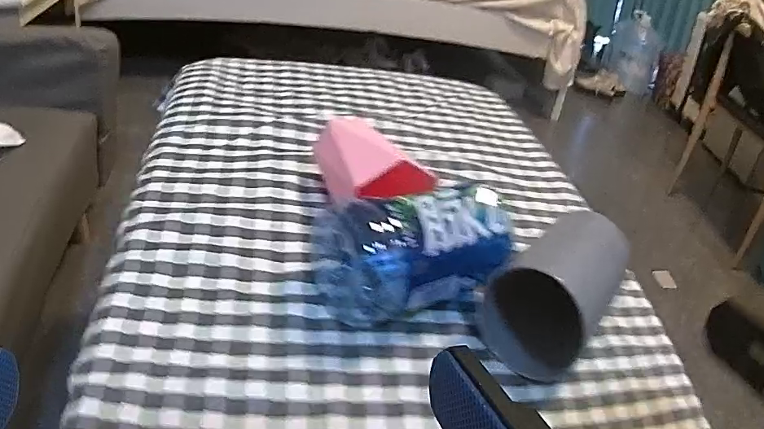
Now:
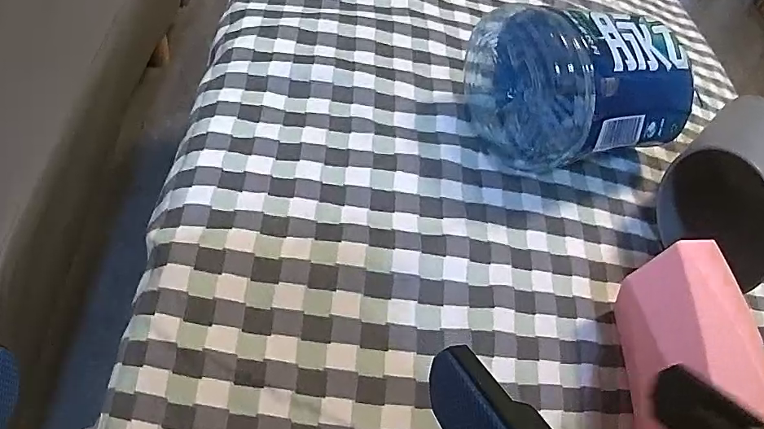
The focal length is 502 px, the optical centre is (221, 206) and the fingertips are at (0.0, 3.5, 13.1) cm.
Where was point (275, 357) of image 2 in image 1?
out of view
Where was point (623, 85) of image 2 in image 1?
[433, 263]
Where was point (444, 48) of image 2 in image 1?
[297, 226]
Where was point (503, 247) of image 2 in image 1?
[337, 372]
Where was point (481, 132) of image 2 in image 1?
[324, 290]
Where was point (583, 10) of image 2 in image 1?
[416, 187]
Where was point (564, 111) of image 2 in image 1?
[377, 287]
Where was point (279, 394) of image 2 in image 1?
out of view
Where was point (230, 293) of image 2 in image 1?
[128, 416]
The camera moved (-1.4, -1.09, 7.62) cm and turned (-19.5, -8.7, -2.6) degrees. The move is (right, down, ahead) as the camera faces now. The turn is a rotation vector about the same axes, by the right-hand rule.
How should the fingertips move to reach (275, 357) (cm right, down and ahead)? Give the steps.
In image 1: out of view, so can't triangulate
Depth by eye ≈ 15.9 cm
Right of the camera ≈ 1.8 cm
Down from the camera ≈ 5.0 cm
Offset = (right, down, depth) - fingertips = (1.8, 5.0, 15.9) - (0.0, 3.5, 13.1) = (1.8, 1.5, 2.8) cm
Between the fingers? no
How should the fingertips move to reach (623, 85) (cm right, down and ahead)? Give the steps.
In image 1: (433, 263)
Lens distortion: too large to triangulate
Depth by eye ≈ 14.5 cm
Right of the camera ≈ 15.7 cm
Down from the camera ≈ -4.7 cm
Offset = (right, down, depth) - fingertips = (15.7, -4.7, 14.5) - (0.0, 3.5, 13.1) = (15.7, -8.2, 1.4) cm
Between the fingers? no
